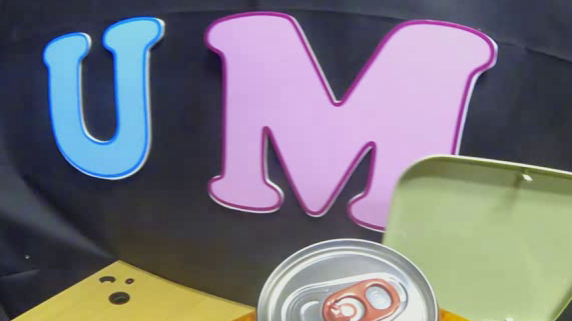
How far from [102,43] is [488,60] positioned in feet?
1.817

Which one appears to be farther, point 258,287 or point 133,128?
point 258,287

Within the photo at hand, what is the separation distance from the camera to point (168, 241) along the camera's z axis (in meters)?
0.592

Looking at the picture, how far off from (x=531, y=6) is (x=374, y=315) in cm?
38.7

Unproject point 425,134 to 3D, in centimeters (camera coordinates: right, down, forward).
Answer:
(15.4, -3.5, 33.5)

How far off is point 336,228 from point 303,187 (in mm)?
80

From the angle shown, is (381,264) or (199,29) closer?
(381,264)

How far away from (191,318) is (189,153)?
42.6 cm

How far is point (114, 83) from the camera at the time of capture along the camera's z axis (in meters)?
0.452

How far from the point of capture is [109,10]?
0.419 metres

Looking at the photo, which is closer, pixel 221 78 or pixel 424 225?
pixel 424 225

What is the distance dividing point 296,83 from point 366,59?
0.283 feet

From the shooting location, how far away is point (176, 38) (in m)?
0.402

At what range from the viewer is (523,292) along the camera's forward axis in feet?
0.621

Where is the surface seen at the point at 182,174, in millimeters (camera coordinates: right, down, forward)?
(-160, 23, 479)

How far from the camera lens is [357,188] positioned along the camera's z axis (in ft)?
1.270

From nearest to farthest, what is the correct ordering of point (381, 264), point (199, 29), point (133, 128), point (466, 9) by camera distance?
1. point (381, 264)
2. point (466, 9)
3. point (199, 29)
4. point (133, 128)

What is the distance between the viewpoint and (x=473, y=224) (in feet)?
0.646

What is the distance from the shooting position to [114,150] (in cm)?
50.0

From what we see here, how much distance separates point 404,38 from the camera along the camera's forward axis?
12.18 inches

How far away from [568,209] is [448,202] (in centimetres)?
9.7

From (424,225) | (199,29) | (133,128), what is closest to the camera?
(424,225)

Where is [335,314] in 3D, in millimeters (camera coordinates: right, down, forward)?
(12, 47, 77)
